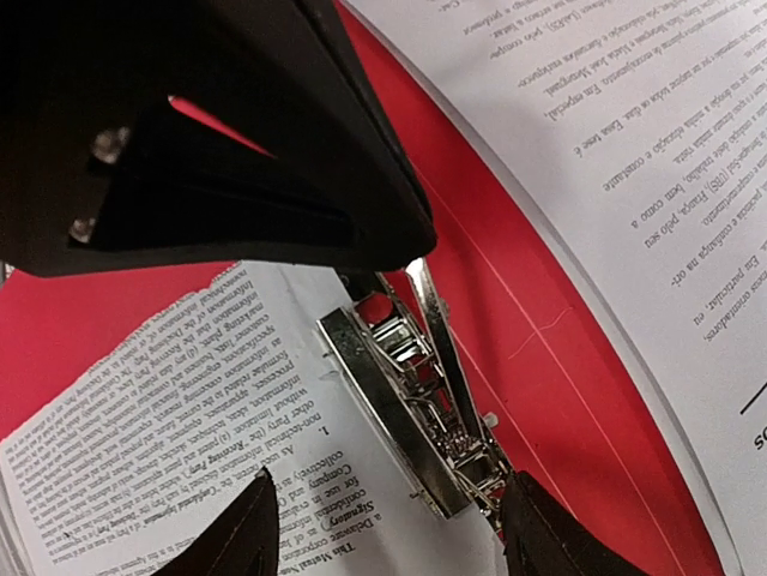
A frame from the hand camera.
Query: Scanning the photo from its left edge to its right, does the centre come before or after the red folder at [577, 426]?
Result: before
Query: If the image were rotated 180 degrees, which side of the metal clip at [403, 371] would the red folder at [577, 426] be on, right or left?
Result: left
